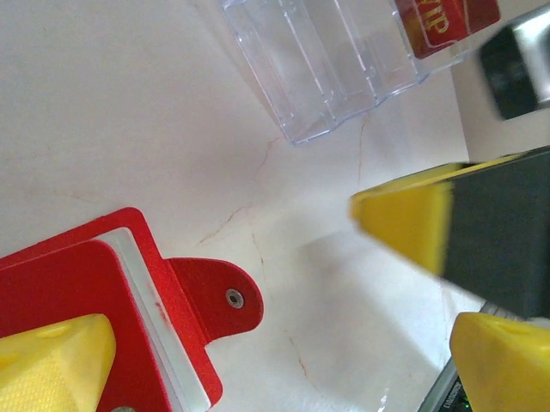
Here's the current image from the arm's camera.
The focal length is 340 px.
how far forward along the approach axis is the red card holder located at [167, 308] relative to the finger tips
Answer in millimeters. Just the number. Answer: 46
Side of the red card holder located at [167, 308] with respect to the end effector: left or right? Answer: left
